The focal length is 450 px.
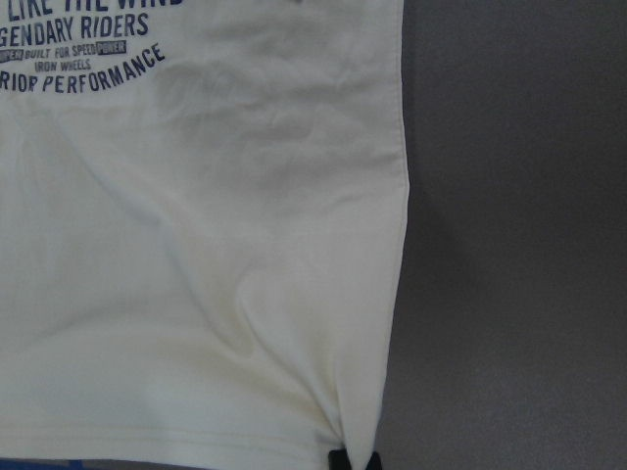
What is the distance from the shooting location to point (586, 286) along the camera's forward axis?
223mm

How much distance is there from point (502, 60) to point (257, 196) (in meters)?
0.142

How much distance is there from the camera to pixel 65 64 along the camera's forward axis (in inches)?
10.43

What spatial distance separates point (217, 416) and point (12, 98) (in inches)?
8.85

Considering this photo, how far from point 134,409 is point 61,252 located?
0.341 ft

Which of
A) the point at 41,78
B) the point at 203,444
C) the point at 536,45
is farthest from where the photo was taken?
the point at 41,78

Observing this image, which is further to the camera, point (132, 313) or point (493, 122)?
point (132, 313)

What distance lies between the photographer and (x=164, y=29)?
25.1 centimetres

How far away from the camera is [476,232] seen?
231 mm

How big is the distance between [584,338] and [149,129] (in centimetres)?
25.6

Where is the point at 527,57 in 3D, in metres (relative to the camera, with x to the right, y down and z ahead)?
(0.103, -0.085, 0.219)

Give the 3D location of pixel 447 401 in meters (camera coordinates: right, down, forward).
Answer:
(0.070, 0.090, 0.241)

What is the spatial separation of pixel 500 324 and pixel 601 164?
92 mm

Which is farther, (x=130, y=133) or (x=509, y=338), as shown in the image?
(x=130, y=133)

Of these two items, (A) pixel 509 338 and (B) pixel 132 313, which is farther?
(B) pixel 132 313

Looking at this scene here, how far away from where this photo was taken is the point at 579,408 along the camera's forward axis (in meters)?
0.228

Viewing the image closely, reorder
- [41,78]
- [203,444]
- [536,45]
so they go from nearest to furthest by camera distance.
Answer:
1. [536,45]
2. [203,444]
3. [41,78]

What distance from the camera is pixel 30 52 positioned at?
26.8 cm

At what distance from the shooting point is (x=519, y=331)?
231 millimetres

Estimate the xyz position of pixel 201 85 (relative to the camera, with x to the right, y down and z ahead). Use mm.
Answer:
(-63, -82, 250)

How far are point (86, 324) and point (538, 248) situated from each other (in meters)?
0.254

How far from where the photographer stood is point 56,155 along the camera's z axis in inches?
10.65

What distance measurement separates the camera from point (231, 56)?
0.245m
